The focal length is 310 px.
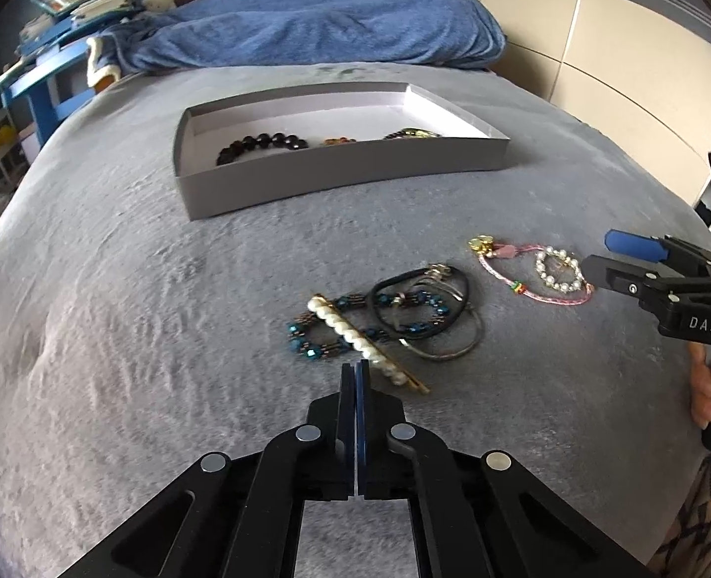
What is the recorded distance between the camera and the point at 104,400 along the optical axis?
0.10 m

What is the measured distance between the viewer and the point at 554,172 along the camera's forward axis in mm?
299

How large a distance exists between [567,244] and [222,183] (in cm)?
26.0

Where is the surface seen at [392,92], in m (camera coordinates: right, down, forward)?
(0.049, -0.265, 0.348)

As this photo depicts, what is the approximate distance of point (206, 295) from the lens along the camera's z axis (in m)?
0.15

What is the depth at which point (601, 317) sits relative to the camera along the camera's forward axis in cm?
15.6

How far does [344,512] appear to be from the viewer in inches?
3.47

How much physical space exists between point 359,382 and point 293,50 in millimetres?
958

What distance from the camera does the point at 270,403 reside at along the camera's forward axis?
115mm

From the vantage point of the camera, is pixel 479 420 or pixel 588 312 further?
pixel 588 312

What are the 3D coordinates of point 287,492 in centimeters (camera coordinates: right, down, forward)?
(-1.4, 4.3, 5.3)

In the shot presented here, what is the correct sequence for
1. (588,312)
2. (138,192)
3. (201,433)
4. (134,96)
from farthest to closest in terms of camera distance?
1. (134,96)
2. (138,192)
3. (588,312)
4. (201,433)

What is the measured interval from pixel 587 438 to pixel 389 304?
0.414 feet

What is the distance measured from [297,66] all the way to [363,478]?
785 millimetres

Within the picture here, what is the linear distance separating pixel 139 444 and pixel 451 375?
0.466ft

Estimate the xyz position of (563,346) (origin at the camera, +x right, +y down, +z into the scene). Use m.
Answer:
(0.117, 0.031, 0.141)

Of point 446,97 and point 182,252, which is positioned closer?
point 182,252

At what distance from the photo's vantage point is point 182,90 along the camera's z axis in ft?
1.49

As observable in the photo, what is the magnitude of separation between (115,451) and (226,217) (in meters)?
0.16

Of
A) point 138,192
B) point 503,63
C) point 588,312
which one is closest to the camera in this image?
point 588,312

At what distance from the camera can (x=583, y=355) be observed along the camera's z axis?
0.14 metres

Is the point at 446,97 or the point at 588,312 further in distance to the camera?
the point at 446,97

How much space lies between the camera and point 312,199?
0.673ft
